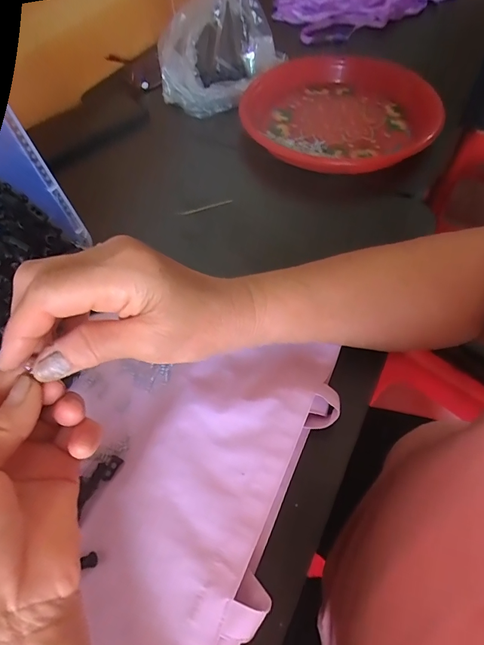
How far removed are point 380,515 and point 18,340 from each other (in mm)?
302

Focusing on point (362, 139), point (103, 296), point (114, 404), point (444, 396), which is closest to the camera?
point (103, 296)

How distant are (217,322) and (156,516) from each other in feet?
0.417

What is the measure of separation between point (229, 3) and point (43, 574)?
1.883ft

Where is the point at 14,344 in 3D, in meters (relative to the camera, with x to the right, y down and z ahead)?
(-0.112, 0.011, 0.195)

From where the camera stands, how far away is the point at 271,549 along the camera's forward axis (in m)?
0.257

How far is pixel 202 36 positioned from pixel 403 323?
44.6 centimetres

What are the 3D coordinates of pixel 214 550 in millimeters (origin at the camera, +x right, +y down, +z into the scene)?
(-16, 132, 228)

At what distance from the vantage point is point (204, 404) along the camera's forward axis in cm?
27.6

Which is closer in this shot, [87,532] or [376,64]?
[87,532]

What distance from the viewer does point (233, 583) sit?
217 millimetres

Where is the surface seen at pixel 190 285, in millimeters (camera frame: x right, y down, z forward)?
(-28, -20, 210)

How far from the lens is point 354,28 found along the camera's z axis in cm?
61.2

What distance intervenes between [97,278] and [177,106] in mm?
413

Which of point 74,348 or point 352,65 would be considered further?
point 352,65

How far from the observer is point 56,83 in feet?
2.189

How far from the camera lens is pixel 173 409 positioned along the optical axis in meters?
0.277

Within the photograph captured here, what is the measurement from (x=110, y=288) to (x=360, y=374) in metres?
0.202

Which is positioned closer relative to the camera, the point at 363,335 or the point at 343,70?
the point at 363,335

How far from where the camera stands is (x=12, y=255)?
0.350 m

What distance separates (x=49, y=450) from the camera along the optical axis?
0.224 metres

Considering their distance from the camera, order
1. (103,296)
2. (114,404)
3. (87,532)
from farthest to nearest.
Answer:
1. (114,404)
2. (87,532)
3. (103,296)

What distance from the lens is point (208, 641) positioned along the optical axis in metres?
0.205
